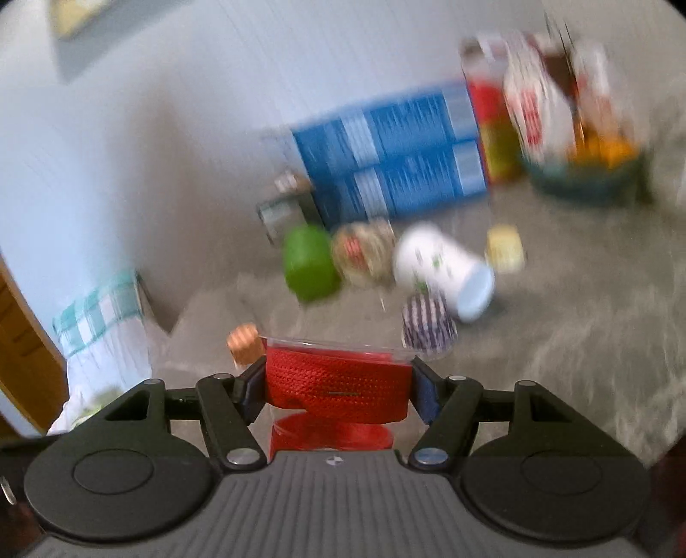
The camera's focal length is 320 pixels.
Q: If the arms must not cross, with one working from the image's left and the other from its right, which object goes to the right arm, the white paper cup @ (427, 258) or the green cup @ (311, 274)?
A: the white paper cup
Q: Suppose wrapping paper unrolled sideways across the frame reached the green cup @ (311, 274) first and the white paper cup @ (427, 258) second. Which edge, left or right, did it start at?
A: left
